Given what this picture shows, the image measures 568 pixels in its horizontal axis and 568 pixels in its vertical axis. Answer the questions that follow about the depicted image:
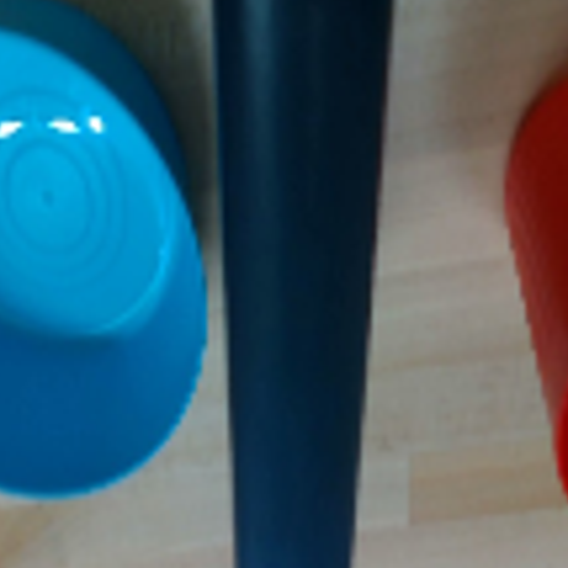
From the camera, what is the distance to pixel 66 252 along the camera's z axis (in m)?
0.232

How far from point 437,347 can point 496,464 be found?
2.36 inches

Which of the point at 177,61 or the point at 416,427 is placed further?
the point at 416,427

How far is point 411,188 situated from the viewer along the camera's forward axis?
0.234m

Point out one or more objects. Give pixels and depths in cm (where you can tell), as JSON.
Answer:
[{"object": "red cup", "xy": [565, 252]}, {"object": "round blue bowl", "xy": [55, 236], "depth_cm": 23.0}]

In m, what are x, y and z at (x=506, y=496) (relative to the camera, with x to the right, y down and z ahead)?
(0.101, 0.073, 0.303)

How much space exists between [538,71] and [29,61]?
16.2 centimetres

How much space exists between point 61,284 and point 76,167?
0.037 metres

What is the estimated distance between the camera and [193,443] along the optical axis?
0.923 ft

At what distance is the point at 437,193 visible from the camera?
235 mm

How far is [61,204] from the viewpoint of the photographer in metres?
0.225

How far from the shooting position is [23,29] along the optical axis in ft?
0.552

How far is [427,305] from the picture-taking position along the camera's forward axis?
0.256 m

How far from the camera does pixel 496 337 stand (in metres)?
0.264

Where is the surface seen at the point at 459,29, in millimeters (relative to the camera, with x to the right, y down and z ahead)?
(55, -60, 211)

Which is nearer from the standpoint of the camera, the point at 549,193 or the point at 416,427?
the point at 549,193
